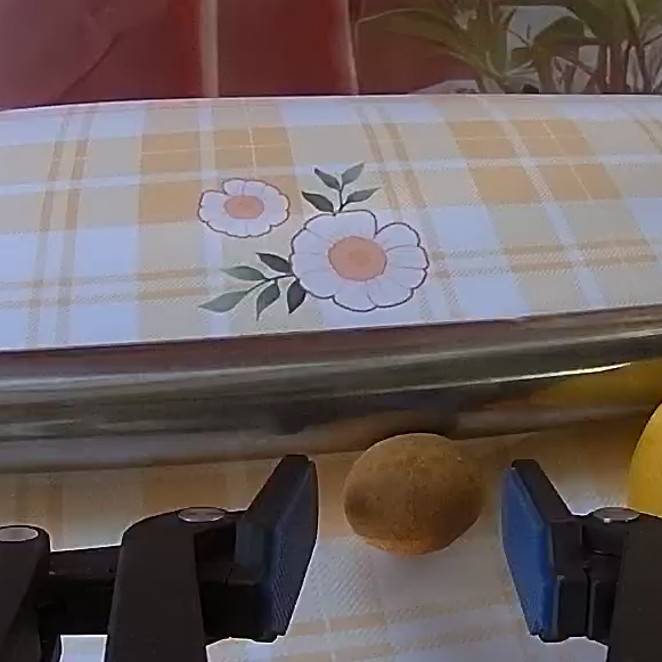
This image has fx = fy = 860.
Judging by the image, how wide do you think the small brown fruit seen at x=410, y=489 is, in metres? 0.029 m
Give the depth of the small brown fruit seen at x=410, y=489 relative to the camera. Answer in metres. 0.168 m
